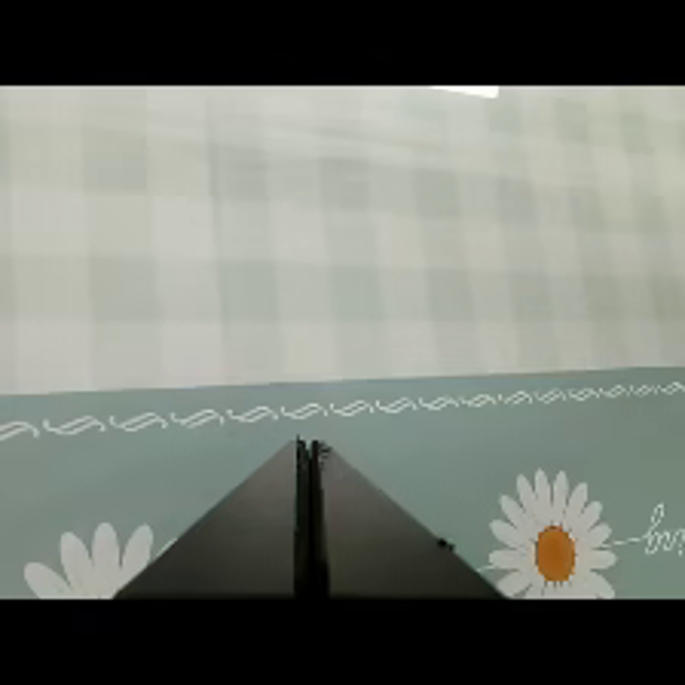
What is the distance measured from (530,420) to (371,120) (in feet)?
0.80

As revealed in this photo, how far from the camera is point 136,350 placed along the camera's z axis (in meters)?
0.42

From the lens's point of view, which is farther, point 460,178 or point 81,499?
point 460,178

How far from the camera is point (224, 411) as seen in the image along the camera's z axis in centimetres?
43.4

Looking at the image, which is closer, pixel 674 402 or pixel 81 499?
pixel 81 499

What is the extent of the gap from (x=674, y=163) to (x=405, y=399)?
37.8 cm

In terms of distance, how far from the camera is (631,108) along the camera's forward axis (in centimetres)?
65.6

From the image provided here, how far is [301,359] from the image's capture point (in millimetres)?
463

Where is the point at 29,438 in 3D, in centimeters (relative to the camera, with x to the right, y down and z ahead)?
(-15.1, 4.4, 38.2)

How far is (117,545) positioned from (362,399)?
0.18 m

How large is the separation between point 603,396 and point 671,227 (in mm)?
186

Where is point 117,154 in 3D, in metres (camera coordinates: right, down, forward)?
(-0.119, -0.118, 0.433)

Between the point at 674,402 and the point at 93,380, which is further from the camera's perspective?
the point at 674,402

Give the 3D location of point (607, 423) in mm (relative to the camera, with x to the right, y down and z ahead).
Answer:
(224, 54, 572)

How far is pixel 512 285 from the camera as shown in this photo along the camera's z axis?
1.815 feet

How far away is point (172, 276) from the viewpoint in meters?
0.43

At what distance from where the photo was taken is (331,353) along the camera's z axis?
0.47 m

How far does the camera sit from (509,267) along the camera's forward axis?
555 mm

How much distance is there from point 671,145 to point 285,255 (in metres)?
0.42

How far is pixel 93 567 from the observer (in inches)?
15.11

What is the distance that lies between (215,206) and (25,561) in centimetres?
22.9
